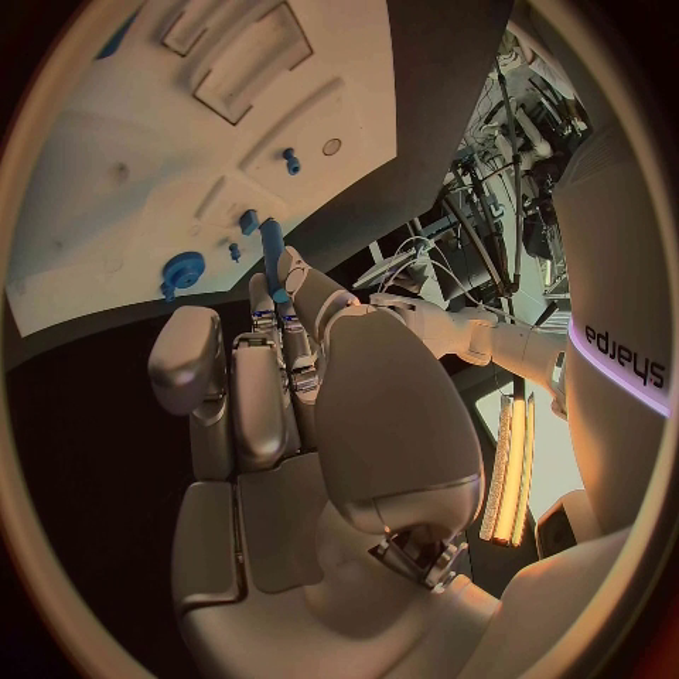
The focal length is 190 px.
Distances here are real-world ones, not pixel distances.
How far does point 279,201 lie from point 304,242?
0.587 ft

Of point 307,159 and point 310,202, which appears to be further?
point 310,202

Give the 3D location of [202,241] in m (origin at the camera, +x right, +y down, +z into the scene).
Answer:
(-0.169, -0.101, 0.199)

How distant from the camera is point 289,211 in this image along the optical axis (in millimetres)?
250

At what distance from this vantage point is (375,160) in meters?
0.227

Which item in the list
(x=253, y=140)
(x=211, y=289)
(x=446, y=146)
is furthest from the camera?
(x=211, y=289)

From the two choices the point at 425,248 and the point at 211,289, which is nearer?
the point at 211,289

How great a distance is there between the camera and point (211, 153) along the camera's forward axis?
0.358 ft

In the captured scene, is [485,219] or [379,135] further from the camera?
[485,219]

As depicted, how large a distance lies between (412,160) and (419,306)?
21.7 centimetres

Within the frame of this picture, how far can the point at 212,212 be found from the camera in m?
0.166

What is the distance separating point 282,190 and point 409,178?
273 mm

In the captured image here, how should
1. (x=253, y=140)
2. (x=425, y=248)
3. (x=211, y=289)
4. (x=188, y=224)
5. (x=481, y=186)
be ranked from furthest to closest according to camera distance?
(x=425, y=248) → (x=481, y=186) → (x=211, y=289) → (x=188, y=224) → (x=253, y=140)

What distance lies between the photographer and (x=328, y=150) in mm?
172

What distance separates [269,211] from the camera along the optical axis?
22.3 centimetres

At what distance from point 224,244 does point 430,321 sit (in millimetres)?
377

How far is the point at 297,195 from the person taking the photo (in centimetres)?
22.6

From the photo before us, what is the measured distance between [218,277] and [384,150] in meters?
0.328

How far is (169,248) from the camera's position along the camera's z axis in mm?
166

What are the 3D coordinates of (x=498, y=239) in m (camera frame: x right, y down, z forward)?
(0.554, -0.268, 0.466)

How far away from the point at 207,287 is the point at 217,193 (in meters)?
0.213

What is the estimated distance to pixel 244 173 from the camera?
0.148 meters

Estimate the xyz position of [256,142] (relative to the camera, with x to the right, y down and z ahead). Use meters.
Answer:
(-0.069, -0.140, 0.126)
